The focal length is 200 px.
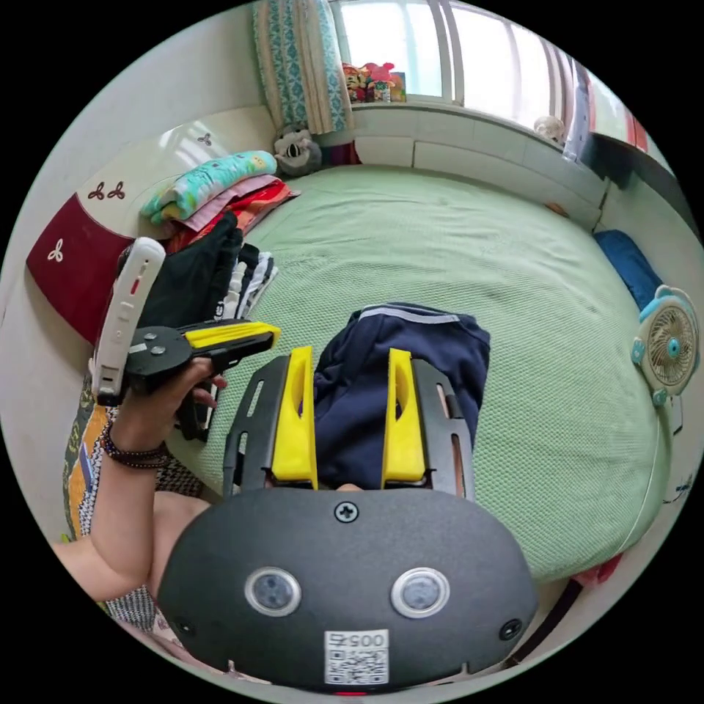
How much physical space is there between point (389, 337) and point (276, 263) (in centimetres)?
40.6

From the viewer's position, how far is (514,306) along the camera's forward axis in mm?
366

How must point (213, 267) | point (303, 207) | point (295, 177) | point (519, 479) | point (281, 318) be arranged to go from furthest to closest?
point (295, 177)
point (303, 207)
point (281, 318)
point (213, 267)
point (519, 479)

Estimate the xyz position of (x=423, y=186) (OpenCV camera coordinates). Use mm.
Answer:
(346, -863, 790)

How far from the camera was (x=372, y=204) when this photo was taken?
0.662 metres

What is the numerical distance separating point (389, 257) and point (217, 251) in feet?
1.238

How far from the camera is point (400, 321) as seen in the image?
32.5 cm

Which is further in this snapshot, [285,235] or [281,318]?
[285,235]

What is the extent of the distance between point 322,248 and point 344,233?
0.319 feet

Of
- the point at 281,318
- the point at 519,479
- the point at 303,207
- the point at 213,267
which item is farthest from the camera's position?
the point at 303,207

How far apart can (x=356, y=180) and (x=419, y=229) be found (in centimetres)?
68.3

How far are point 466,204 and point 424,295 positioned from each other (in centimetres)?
70.5

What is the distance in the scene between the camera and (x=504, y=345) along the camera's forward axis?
32.5 cm

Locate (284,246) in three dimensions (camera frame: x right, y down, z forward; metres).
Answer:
(-0.219, -0.343, 0.559)

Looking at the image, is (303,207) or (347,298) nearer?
(347,298)

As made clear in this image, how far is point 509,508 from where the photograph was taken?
0.200 meters

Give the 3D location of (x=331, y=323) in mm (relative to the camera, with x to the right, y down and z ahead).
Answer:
(-44, -67, 385)

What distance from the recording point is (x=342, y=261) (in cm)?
46.8

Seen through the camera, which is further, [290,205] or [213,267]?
[290,205]

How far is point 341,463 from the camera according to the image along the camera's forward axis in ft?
0.825

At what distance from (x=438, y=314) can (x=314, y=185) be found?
1.094 metres

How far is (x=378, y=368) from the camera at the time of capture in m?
0.298

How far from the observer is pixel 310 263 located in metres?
0.482
